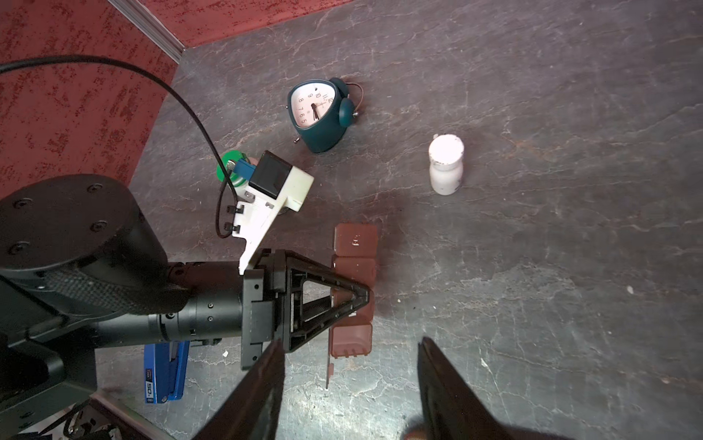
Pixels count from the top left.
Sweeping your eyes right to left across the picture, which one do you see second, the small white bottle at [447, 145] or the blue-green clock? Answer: the blue-green clock
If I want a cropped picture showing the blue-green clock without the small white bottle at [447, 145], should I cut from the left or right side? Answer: right
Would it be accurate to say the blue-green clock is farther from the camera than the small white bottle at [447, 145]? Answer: yes
